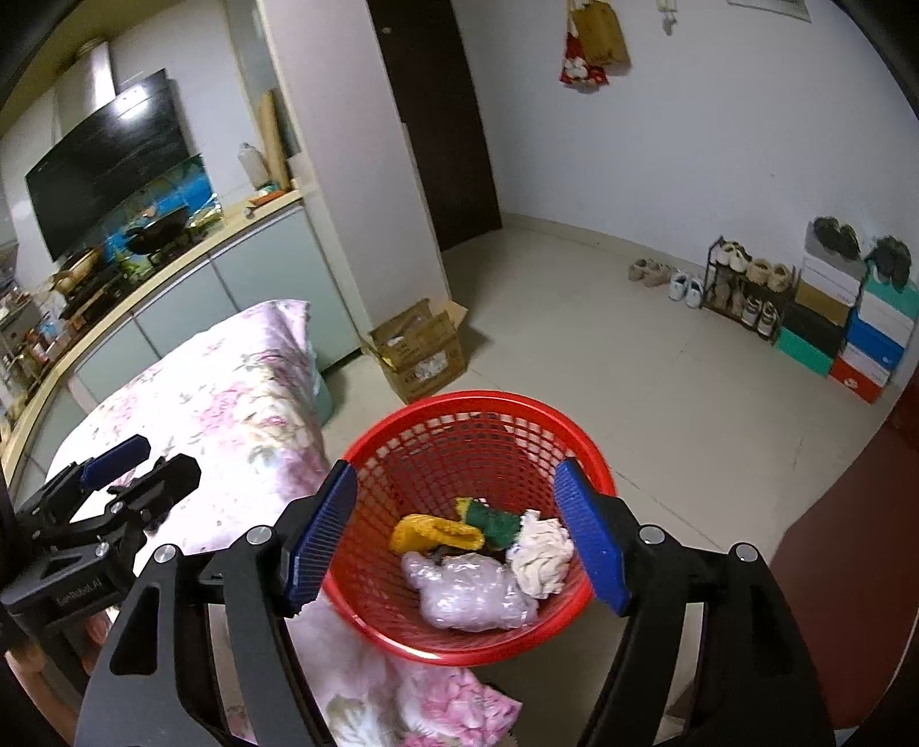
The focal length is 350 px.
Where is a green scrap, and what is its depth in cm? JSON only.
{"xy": [491, 517], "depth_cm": 34.0}
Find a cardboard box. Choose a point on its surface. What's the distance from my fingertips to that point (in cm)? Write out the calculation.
Where the fingertips would meet: pixel (459, 475), depth ≈ 12.9 cm
Cardboard box: pixel (419, 350), depth ≈ 114.0 cm
Forward = object depth - fingertip depth = 114.0 - 12.9 = 101.1 cm
Right of the fingertips ≈ -12.3 cm
Down from the fingertips ≈ -12.3 cm
Total distance = sqrt(forward^2 + right^2 + down^2) = sqrt(101.1^2 + (-12.3)^2 + (-12.3)^2) = 102.6 cm
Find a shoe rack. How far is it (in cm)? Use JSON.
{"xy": [746, 287], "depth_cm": 105.6}
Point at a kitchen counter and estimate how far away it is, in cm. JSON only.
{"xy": [196, 253], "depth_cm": 90.6}
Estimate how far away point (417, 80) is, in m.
1.505
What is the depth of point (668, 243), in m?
1.485
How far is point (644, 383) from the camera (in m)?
1.076
